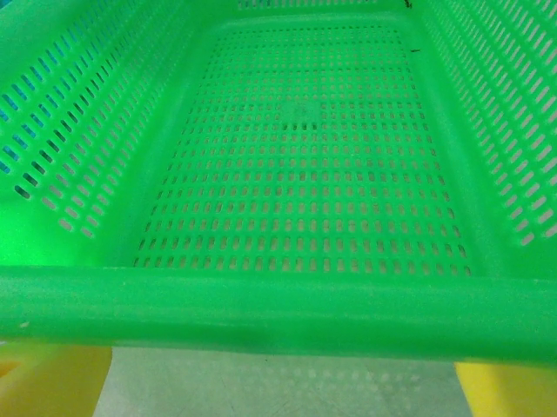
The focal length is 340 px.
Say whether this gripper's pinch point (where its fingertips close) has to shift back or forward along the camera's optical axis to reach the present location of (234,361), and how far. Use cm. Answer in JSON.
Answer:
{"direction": "forward", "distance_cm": 5.6}

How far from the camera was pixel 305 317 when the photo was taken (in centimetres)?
6.1

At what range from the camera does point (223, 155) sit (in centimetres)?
22.6

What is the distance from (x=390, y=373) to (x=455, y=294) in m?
0.098

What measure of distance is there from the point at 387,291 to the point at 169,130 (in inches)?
8.39

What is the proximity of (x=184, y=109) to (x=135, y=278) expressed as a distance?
21.5 centimetres

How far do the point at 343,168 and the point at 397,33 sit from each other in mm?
178

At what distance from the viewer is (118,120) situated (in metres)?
0.196

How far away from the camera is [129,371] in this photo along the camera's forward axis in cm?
15.0

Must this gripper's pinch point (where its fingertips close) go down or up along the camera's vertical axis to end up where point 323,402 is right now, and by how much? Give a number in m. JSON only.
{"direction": "down", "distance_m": 0.043}

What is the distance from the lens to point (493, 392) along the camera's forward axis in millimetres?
77

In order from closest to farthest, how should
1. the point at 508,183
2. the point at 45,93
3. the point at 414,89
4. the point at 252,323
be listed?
the point at 252,323 < the point at 45,93 < the point at 508,183 < the point at 414,89

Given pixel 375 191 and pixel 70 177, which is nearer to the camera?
pixel 70 177

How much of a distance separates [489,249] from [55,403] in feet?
0.604

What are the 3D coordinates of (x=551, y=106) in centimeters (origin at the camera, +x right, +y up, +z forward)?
(12.6, 4.7, 15.5)

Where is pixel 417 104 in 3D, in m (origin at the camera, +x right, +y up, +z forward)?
(0.103, 0.076, 0.246)

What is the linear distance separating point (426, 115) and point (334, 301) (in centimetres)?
21.5

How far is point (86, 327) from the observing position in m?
0.065

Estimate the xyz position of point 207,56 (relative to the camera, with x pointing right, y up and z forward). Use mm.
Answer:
(-60, 138, 306)

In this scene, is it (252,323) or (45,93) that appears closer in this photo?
(252,323)

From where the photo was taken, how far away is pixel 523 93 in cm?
17.2

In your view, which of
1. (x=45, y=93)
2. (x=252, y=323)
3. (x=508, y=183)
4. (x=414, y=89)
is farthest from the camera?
(x=414, y=89)

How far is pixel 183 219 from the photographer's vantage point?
196 millimetres

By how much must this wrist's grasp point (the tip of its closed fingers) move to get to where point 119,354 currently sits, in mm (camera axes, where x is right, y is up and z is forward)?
(-72, -31, 62)

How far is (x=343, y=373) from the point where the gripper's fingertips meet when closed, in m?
0.066

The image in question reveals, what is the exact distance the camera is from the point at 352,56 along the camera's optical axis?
292 mm

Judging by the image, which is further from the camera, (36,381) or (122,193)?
(122,193)
